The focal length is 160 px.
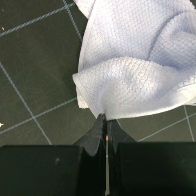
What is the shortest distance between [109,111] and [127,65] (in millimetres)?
53

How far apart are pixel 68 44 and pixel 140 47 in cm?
9.4

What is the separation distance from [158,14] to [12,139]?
0.850 feet

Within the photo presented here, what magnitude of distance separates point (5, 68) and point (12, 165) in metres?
0.21

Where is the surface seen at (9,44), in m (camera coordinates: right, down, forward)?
(-0.108, -0.065, 0.202)

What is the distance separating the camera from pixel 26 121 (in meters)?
0.23

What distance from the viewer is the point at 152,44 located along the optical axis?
0.20 metres

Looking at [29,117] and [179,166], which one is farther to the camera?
[29,117]

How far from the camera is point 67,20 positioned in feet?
0.66

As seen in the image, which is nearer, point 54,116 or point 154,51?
point 154,51

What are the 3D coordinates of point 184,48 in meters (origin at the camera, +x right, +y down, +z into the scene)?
(0.096, -0.055, 0.169)

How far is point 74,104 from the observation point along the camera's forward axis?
23.0cm

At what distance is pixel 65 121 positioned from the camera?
0.771 ft

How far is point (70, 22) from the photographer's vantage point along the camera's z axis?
0.661 feet

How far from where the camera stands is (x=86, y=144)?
0.08 m

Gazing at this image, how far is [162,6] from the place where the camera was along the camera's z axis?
0.635 ft

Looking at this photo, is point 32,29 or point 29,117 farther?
point 29,117

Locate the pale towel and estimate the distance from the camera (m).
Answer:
(143,73), 0.154 m
